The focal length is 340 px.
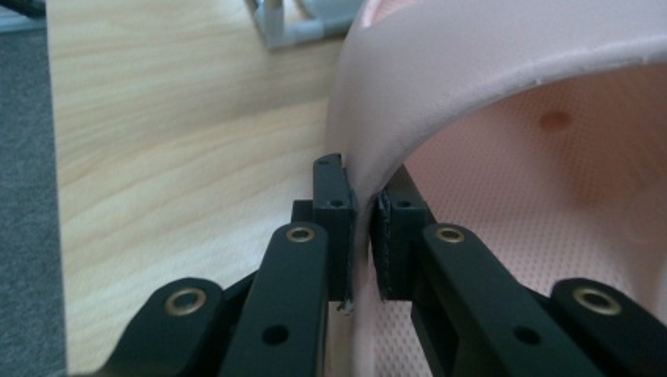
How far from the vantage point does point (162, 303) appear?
6.0 centimetres

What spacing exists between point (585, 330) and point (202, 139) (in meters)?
0.163

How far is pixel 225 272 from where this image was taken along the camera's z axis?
0.470ft

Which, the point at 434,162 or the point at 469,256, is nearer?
the point at 469,256

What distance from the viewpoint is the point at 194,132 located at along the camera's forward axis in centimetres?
17.1

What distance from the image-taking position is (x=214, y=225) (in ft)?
0.498

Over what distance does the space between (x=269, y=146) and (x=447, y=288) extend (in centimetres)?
12.7

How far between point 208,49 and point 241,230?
0.368ft

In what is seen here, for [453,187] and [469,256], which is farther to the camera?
[453,187]

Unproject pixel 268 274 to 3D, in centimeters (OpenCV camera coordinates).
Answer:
(-1.2, 1.6, 6.5)

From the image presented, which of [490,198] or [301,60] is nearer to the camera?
[490,198]

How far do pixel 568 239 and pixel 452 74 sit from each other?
126 millimetres

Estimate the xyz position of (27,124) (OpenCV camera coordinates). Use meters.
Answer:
(-0.779, -0.163, 0.863)

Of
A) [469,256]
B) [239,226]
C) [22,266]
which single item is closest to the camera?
[469,256]

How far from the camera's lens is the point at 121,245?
14.3cm

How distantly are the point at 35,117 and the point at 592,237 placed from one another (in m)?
1.163

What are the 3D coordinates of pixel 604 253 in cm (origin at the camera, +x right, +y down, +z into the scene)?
(12.7, 3.0, 15.8)

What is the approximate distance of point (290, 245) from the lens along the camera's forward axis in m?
0.074

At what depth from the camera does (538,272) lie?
15.7cm

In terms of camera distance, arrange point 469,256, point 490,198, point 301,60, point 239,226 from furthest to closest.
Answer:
point 301,60 > point 490,198 > point 239,226 > point 469,256

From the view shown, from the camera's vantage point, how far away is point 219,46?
0.648ft

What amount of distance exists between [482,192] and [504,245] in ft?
0.093

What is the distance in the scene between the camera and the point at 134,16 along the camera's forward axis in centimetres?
20.0
